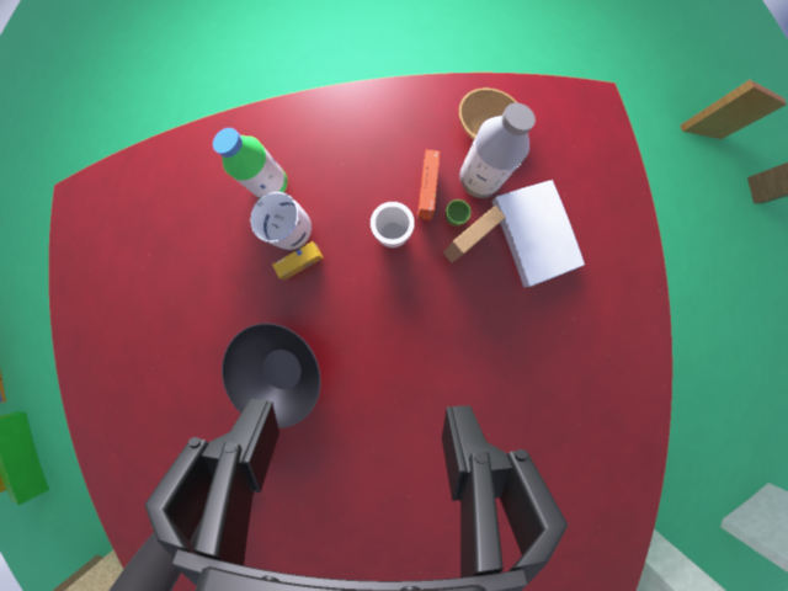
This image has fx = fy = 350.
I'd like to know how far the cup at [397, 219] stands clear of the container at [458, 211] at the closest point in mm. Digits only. 50
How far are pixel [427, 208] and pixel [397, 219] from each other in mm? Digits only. 47
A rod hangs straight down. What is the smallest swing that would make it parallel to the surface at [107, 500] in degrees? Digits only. 90
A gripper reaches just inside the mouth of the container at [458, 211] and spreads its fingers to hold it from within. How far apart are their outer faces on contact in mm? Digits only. 29
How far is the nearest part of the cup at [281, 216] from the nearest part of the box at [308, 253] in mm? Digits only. 8
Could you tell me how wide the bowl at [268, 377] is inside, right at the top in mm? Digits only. 129
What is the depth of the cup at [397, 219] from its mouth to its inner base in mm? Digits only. 58
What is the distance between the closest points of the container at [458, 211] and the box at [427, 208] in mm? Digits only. 17
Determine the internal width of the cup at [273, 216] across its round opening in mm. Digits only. 58
